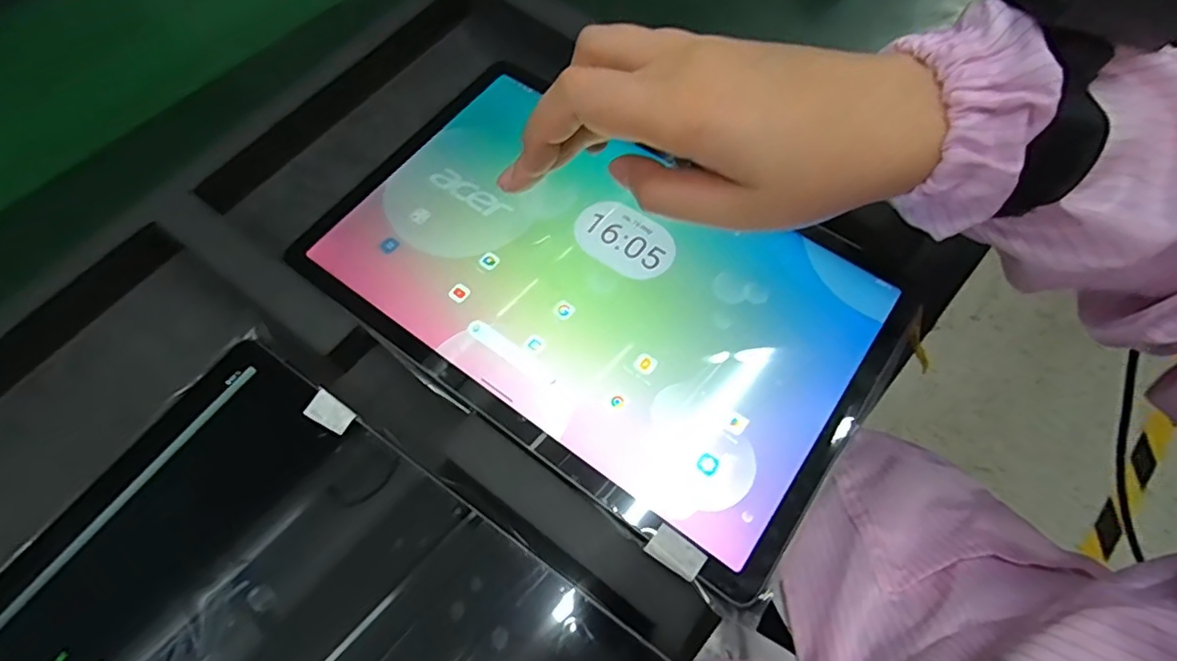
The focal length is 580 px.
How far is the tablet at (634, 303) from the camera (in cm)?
26.6
